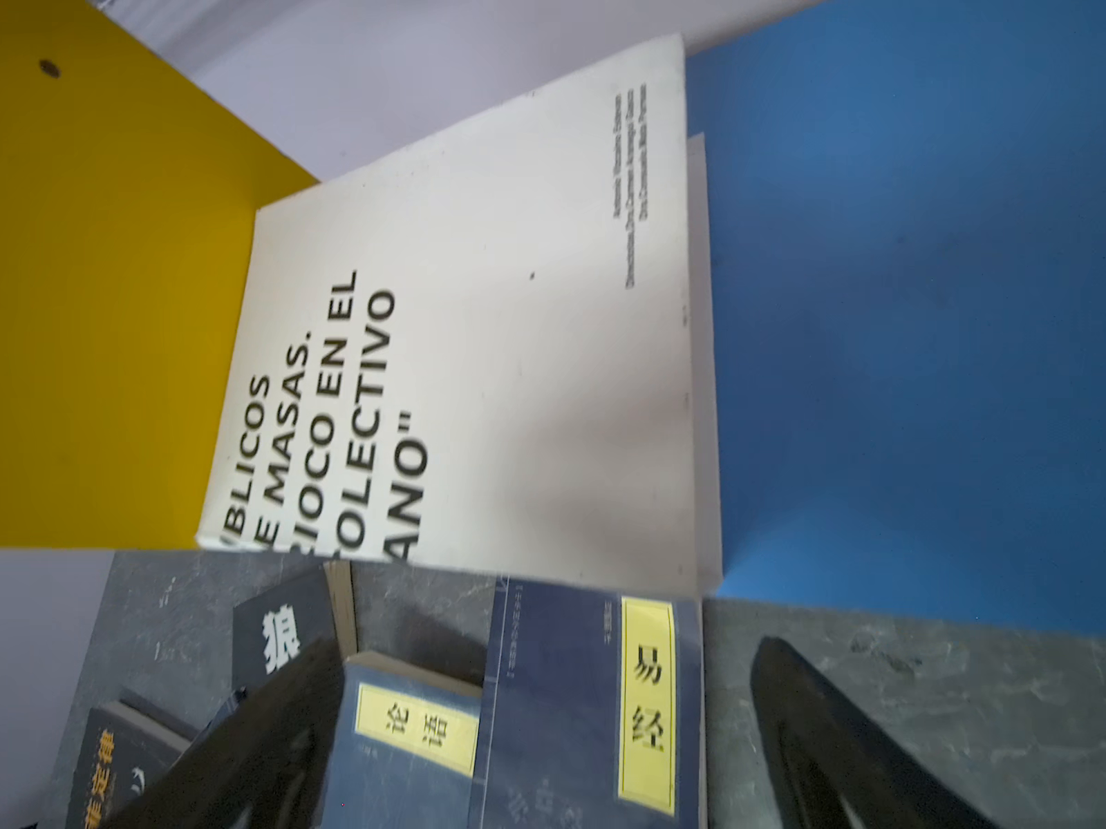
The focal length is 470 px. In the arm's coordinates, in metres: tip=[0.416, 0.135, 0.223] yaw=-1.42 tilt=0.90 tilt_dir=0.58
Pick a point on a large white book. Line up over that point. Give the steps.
Large white book: at (466, 416)
Spot straight below the gripper: (713, 599)
Gap right in the picture ≈ -0.037 m
Gap up in the picture ≈ 0.060 m
Picture right, in the arm's axes = (cos(yaw), sin(yaw)) = (cos(-1.42), sin(-1.42)) = (0.150, -0.989)
Picture up, in the arm's axes = (-sin(yaw), cos(yaw)) = (0.989, 0.150)
Move = gap right * picture right + gap up * picture up = -0.037 * (0.150, -0.989) + 0.060 * (0.989, 0.150) = (0.054, 0.046) m
Target = tip + move = (0.416, 0.135) + (0.054, 0.046) = (0.470, 0.181) m
Length of the move = sqrt(0.054^2 + 0.046^2) = 0.071 m
Lined up before the move (within 0.02 m)? 0.071 >= 0.02, so no
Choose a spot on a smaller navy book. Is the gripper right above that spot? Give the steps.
Smaller navy book: at (591, 738)
Spot straight below the gripper: (713, 599)
Gap right in the picture ≈ -0.069 m
Gap up in the picture ≈ -0.067 m
Picture right, in the arm's axes = (cos(yaw), sin(yaw)) = (cos(-1.42), sin(-1.42)) = (0.150, -0.989)
Picture up, in the arm's axes = (-sin(yaw), cos(yaw)) = (0.989, 0.150)
Move = gap right * picture right + gap up * picture up = -0.069 * (0.150, -0.989) + (-0.067) * (0.989, 0.150) = (-0.077, 0.058) m
Target = tip + move = (0.416, 0.135) + (-0.077, 0.058) = (0.339, 0.193) m
Length of the move = sqrt((-0.077)^2 + 0.058^2) = 0.096 m
Lined up (within 0.02 m)? 0.096 >= 0.02, so no
